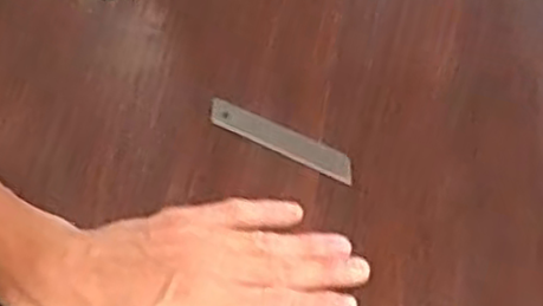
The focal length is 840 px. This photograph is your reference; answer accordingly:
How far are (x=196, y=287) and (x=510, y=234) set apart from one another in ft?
0.591

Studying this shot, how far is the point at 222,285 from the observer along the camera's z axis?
41.3 centimetres

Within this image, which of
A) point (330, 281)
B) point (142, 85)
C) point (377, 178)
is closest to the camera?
point (330, 281)

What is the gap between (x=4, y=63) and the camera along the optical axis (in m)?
0.607

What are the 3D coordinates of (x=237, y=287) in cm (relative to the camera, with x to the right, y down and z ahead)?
(-1.7, 6.7, 41.7)

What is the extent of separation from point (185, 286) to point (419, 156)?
180 mm

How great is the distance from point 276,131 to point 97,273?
0.157 metres

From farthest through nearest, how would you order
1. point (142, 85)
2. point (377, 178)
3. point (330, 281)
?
point (142, 85), point (377, 178), point (330, 281)

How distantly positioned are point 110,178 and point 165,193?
1.72 inches

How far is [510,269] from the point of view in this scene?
0.460m

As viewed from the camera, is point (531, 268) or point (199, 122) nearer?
point (531, 268)

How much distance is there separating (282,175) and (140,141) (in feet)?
0.309

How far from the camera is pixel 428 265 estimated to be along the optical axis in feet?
1.542

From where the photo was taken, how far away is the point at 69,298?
0.417 metres

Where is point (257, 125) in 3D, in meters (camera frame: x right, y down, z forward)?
(-0.009, -0.017, 0.528)

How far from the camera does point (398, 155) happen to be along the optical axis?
20.28 inches

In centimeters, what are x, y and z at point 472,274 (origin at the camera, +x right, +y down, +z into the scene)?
(11.0, 6.7, 46.3)

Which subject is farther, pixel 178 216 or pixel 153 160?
pixel 153 160

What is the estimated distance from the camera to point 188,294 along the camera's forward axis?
1.334 ft

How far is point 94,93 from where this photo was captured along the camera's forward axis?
1.889ft

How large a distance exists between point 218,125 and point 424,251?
15.1cm

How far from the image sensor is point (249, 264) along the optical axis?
0.438 metres

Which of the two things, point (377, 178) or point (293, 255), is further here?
point (377, 178)
